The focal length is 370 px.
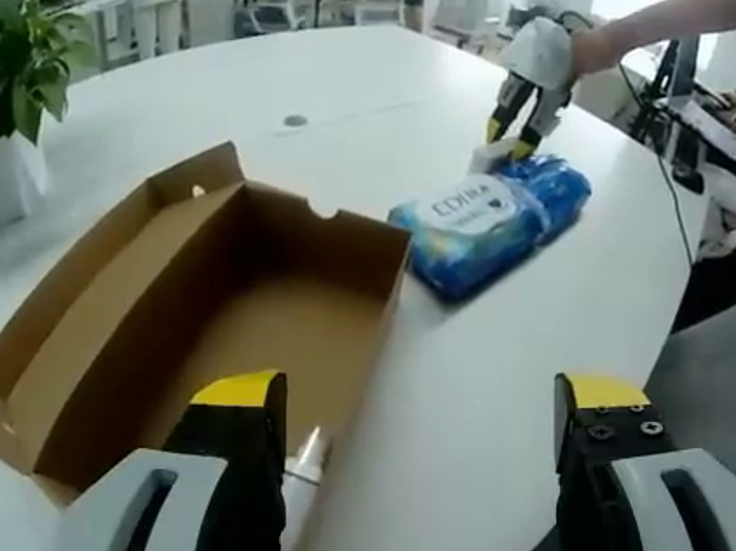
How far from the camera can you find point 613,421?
0.076 metres

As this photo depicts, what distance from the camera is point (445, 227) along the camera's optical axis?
321 mm

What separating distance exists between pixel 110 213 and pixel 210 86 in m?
0.448

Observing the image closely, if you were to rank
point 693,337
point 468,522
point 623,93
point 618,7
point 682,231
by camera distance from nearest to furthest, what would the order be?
point 468,522 → point 693,337 → point 682,231 → point 623,93 → point 618,7

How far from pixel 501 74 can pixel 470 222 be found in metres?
0.771

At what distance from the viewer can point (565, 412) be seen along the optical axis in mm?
89

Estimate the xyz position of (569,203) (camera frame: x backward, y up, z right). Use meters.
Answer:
(-0.407, 0.085, 0.251)

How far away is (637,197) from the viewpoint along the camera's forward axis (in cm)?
50.7

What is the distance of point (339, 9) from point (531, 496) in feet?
11.197

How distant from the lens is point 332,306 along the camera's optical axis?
1.078 ft

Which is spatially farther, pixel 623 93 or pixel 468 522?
pixel 623 93

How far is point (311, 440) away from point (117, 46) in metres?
3.392

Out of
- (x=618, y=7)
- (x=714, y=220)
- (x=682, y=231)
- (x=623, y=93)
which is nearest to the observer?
(x=682, y=231)

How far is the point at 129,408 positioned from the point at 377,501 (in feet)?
0.610

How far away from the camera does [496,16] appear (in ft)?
10.749

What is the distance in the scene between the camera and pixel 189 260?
256mm

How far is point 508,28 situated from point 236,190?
15.099 ft

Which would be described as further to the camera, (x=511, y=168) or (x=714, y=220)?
(x=714, y=220)

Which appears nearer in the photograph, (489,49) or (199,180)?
(199,180)

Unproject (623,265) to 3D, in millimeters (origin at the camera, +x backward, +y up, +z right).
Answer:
(-395, 2, 326)

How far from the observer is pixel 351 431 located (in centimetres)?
26.1

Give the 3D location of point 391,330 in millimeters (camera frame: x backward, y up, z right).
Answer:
(-323, -48, 20)

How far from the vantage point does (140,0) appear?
1596 mm
